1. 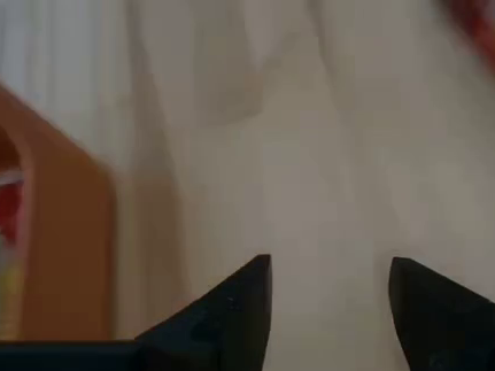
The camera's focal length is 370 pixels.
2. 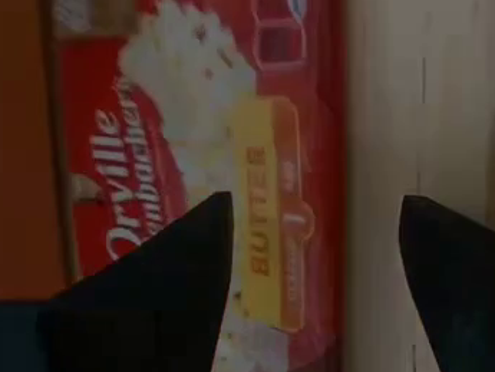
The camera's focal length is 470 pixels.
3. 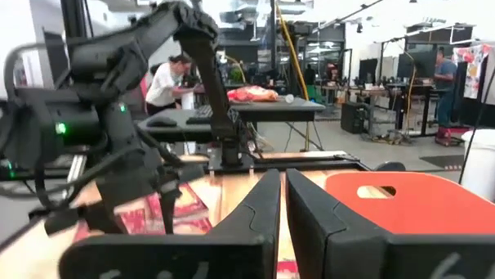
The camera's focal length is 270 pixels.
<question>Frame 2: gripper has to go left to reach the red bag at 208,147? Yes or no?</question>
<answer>Yes.</answer>
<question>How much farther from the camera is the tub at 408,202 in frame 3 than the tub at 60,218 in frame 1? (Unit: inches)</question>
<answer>8.7</answer>
